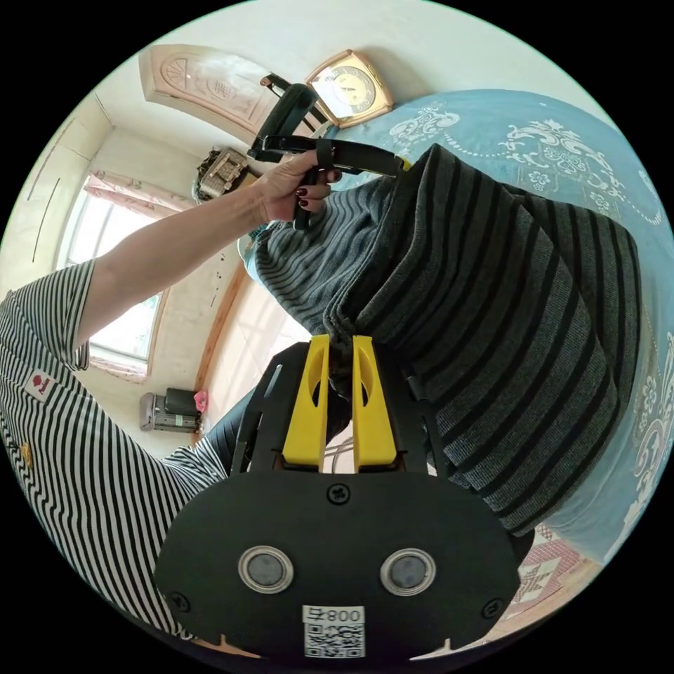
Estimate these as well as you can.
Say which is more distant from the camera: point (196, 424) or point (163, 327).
point (196, 424)

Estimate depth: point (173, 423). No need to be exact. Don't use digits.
two hundred seventy-seven centimetres

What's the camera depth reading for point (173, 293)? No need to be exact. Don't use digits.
two hundred forty-six centimetres

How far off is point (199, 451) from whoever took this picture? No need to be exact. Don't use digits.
thirty-three centimetres

